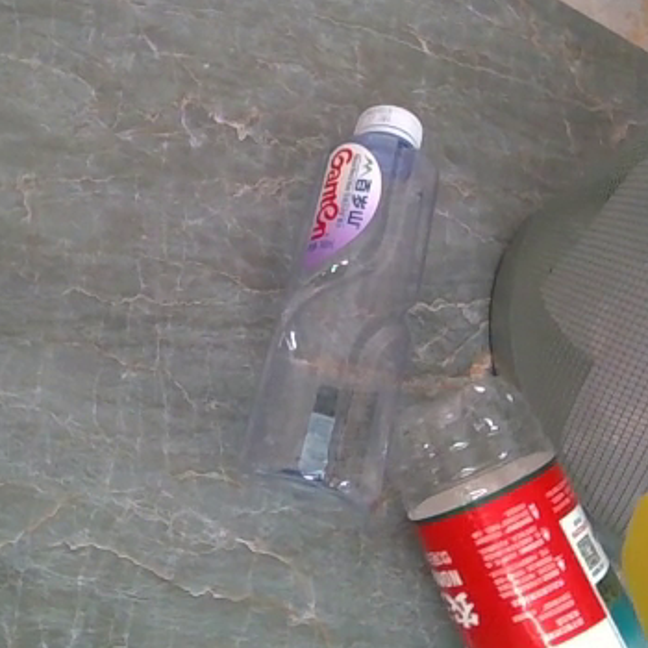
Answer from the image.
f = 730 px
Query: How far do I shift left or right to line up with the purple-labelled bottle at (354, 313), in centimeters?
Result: 3.6 centimeters to the right
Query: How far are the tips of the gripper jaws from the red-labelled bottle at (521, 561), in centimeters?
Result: 20.6 centimeters
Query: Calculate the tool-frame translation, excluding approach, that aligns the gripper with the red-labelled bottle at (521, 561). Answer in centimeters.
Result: 9.3 centimeters to the right, 14.0 centimeters down
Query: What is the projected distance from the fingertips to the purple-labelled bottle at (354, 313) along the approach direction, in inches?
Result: 7.3 inches
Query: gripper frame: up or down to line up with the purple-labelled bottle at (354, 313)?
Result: down
